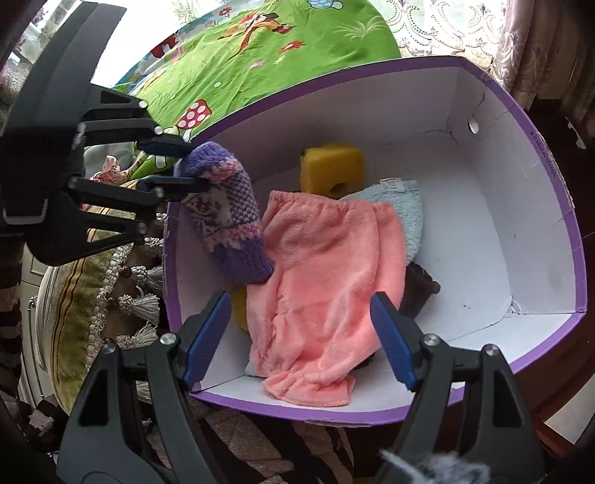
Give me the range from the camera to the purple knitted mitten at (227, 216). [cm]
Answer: 17.7cm.
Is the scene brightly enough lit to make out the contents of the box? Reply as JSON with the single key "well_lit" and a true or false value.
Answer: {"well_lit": true}
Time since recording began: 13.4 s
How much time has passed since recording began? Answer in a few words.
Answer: 13.4 seconds
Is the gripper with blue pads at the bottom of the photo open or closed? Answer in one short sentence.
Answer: The gripper is open.
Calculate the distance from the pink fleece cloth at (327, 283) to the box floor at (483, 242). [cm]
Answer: 17.3cm.
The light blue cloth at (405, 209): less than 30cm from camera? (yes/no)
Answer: Yes.
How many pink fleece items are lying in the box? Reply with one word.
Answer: One
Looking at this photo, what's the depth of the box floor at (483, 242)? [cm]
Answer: 18.3cm.
